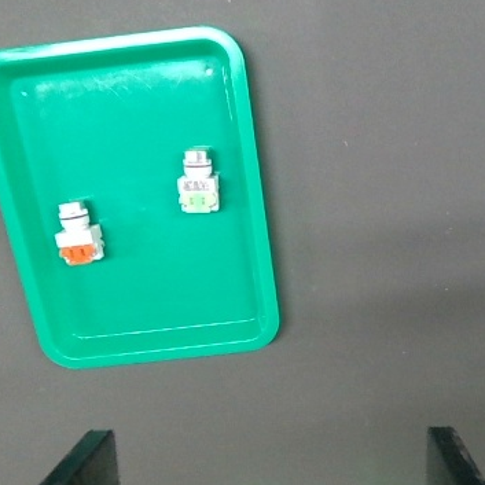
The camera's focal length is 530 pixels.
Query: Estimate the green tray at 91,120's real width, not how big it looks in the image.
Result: Somewhere near 260 millimetres.
